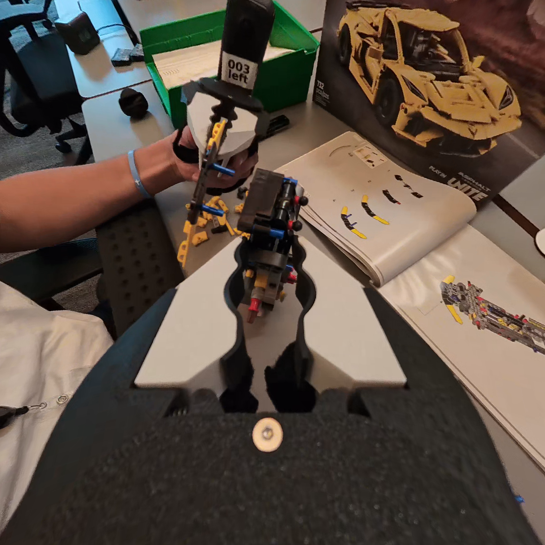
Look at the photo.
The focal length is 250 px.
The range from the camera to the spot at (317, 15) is 65.7 cm.
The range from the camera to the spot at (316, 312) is 8.4 cm.
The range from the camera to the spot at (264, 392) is 30.3 cm.
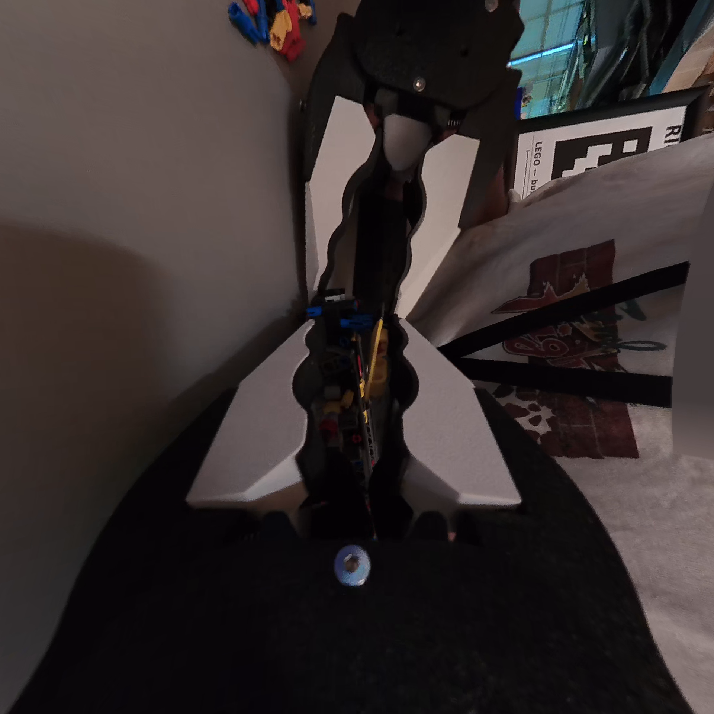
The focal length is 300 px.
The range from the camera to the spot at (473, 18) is 13.3 cm.
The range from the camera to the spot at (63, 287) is 7.7 cm.
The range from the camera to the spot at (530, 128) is 61.0 cm.
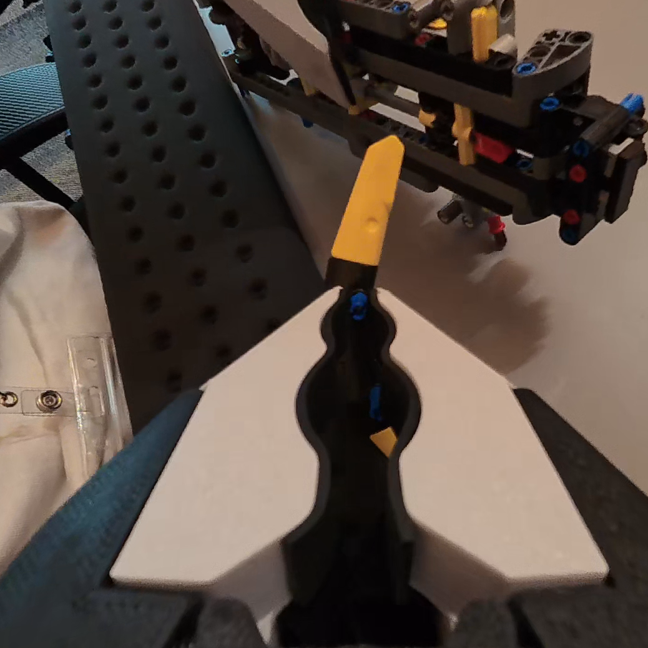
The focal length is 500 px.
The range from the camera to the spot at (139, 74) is 31.3 cm.
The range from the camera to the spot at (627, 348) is 18.1 cm.
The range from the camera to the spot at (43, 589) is 6.4 cm.
